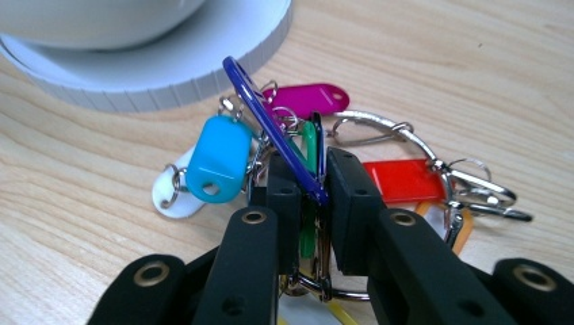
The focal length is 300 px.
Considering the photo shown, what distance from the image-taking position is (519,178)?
138 millimetres

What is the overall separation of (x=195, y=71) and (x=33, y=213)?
0.300ft

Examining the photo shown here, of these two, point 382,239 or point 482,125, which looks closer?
point 382,239

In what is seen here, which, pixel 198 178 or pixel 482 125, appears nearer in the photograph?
pixel 198 178

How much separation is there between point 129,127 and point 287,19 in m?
0.105

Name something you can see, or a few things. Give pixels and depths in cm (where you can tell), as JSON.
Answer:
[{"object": "stand", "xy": [203, 75], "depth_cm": 13.9}, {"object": "metal ring", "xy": [375, 119]}, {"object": "red tag", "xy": [398, 179], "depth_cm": 12.1}, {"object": "green tag", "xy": [307, 145]}, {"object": "light blue tag", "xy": [218, 159], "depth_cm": 9.5}, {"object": "magenta tag", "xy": [307, 98], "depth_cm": 13.1}]

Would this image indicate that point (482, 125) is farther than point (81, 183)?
Yes

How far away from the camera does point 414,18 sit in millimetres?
186

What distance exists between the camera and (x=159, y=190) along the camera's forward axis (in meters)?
0.126

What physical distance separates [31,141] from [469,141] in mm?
210

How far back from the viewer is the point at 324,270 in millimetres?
90

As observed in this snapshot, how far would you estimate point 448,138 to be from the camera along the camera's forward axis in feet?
0.480

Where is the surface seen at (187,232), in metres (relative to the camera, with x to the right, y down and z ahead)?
(-0.041, 0.029, 0.121)

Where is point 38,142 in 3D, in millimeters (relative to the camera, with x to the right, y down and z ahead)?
(-115, -9, 136)

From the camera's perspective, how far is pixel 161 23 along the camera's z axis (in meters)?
0.124

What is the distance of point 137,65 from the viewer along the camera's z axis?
141 millimetres

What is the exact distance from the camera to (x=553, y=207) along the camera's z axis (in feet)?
0.433

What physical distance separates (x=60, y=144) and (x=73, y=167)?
1.5 centimetres
